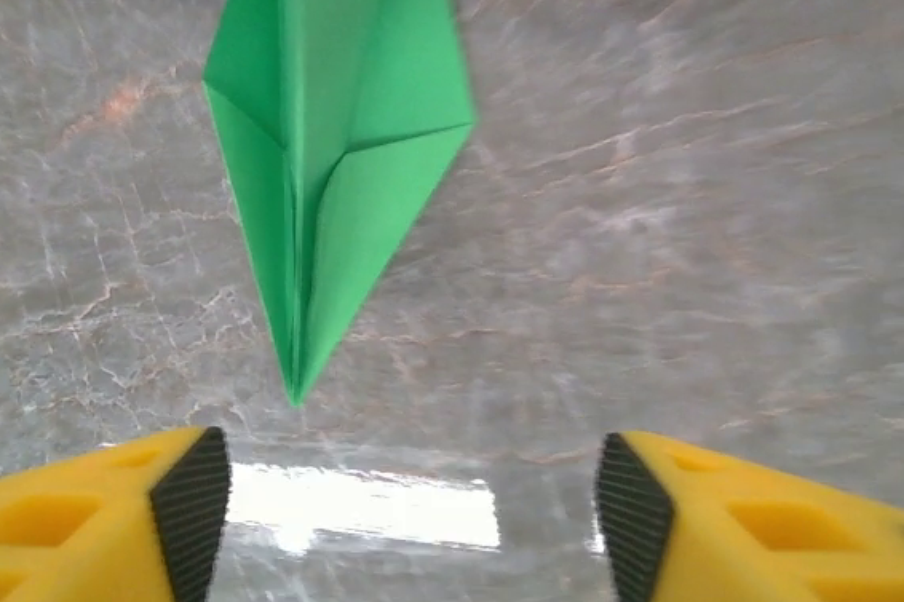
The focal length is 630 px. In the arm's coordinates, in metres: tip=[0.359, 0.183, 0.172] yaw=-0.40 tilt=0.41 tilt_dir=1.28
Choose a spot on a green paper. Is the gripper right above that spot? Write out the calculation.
Green paper: at (336, 83)
Going straight down, the gripper lands at: (433, 294)
Offset right in the picture ~ -0.033 m
Offset up in the picture ~ 0.079 m
Picture right, in the arm's axes = (cos(yaw), sin(yaw)) = (cos(-0.40), sin(-0.40)) = (0.921, -0.389)
Picture up, in the arm's axes = (-sin(yaw), cos(yaw)) = (0.389, 0.921)
Move = offset right * picture right + offset up * picture up = -0.033 * (0.921, -0.389) + 0.079 * (0.389, 0.921) = (0.000, 0.086) m
Goal = tip + move = (0.359, 0.183) + (0.000, 0.086) = (0.359, 0.269) m
Length of the move = sqrt(0.000**2 + 0.086**2) = 0.086 m
Lined up (within 0.02 m)? 0.086 >= 0.02, so no
